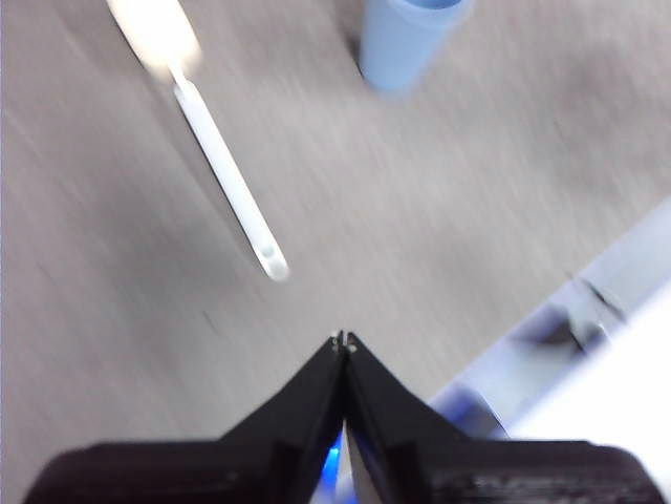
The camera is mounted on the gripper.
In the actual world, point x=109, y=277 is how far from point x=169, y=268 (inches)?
Estimated: 1.7 in.
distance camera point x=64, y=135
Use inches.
Depth: 16.0 in.
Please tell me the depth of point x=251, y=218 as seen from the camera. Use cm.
I'd estimate 39.5 cm.
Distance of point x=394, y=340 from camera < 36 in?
Yes
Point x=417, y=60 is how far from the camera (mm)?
Approximately 415 mm.
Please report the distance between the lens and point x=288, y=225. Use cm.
It's 40.8 cm away.
